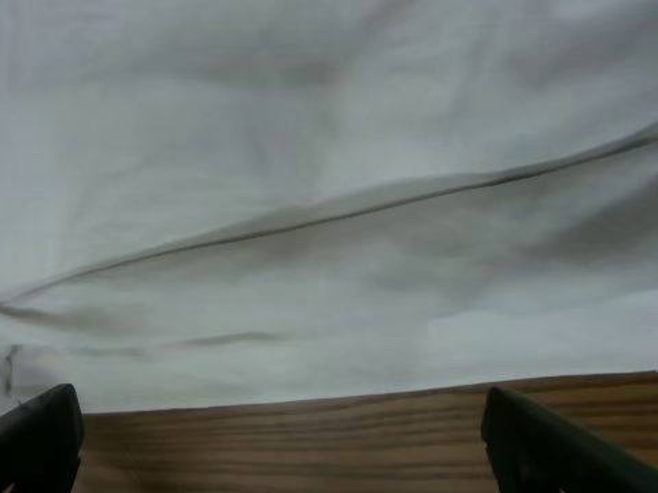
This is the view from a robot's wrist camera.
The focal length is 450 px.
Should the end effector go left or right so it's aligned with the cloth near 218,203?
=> left
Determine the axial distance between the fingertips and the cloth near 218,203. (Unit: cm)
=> 11.0
